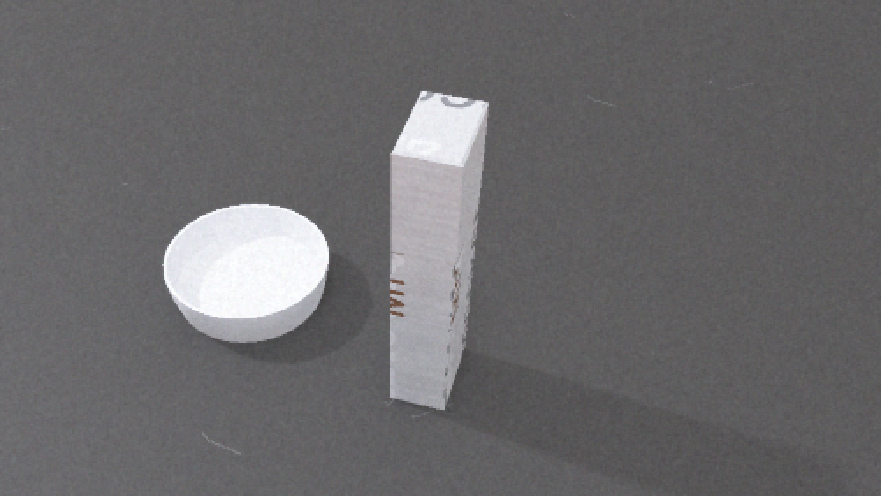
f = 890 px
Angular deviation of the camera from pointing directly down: 47 degrees
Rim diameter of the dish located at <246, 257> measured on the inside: 6 cm
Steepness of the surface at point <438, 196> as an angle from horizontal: 90 degrees
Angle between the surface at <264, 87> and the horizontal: 0 degrees
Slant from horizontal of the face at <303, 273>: 0 degrees
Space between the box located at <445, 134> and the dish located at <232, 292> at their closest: 4 cm
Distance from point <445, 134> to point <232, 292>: 13 cm
